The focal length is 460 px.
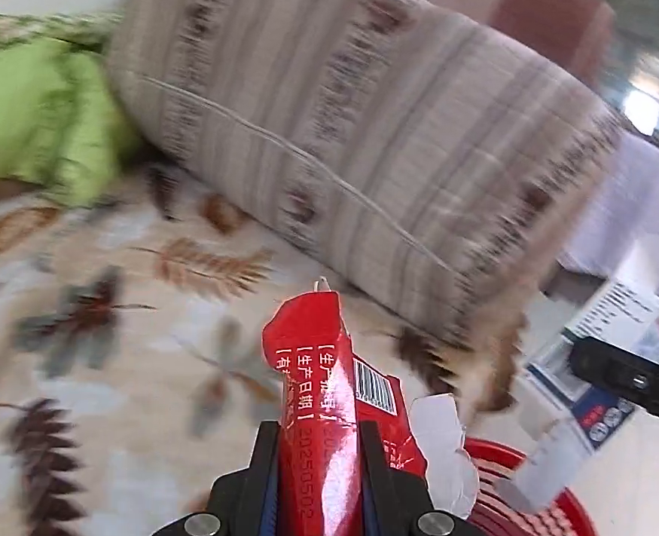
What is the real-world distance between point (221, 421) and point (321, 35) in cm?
43.5

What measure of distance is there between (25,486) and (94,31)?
786 mm

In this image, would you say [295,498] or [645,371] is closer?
[295,498]

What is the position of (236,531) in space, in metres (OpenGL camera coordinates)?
(-0.017, -0.046, -0.072)

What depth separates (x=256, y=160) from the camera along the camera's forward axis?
60.4 cm

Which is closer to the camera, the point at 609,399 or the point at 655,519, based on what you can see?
the point at 609,399

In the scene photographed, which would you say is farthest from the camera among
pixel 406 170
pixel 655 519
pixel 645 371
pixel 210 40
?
pixel 655 519

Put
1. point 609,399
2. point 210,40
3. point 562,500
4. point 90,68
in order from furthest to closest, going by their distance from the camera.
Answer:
point 90,68 → point 210,40 → point 562,500 → point 609,399

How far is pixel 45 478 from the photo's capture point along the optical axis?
0.802 ft

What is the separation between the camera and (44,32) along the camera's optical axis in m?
0.64

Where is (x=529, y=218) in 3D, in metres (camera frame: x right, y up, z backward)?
(0.190, 0.050, -0.411)

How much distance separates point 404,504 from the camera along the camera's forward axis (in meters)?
0.08

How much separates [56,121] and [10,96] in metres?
0.11

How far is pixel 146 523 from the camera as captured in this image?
9.50 inches

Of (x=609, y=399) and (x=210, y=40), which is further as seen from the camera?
(x=210, y=40)

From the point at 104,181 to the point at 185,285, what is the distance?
0.890 feet

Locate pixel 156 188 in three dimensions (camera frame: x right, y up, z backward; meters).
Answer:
(-0.287, 0.138, -0.731)

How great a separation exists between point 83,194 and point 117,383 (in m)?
0.37

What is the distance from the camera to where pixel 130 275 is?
1.619 feet

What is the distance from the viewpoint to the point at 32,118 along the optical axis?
0.60 m

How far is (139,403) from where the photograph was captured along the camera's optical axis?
1.093 feet

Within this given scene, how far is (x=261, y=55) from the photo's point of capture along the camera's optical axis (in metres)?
0.55

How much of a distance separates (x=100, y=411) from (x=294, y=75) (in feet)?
1.40
